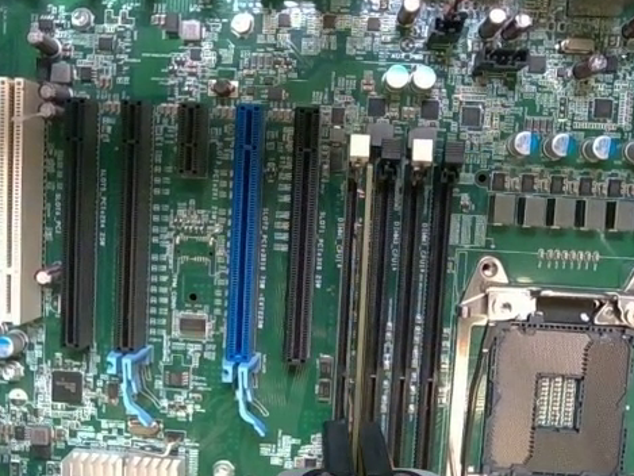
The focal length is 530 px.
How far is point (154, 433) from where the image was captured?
0.201 meters

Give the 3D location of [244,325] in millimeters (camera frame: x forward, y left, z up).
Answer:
(192, 26, -31)

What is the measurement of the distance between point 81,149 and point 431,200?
12.6cm

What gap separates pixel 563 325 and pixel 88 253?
6.90 inches

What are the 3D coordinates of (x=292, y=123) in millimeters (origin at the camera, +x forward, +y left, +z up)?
(193, 9, 41)

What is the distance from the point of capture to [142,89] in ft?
0.636

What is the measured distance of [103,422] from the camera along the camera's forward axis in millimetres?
202

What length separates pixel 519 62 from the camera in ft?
0.584

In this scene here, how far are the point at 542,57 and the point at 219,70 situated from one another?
0.116 metres

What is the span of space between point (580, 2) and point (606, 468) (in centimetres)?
16.7

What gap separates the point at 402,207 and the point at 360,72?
51 mm

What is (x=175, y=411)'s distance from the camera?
20.1 cm

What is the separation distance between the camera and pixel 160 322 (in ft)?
0.652

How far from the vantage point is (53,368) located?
7.92 inches

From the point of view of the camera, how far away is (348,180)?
0.630ft

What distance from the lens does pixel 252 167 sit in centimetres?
18.9

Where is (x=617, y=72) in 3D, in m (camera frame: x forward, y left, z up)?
(0.188, -0.107, 0.059)

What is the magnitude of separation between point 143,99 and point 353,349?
0.119 meters
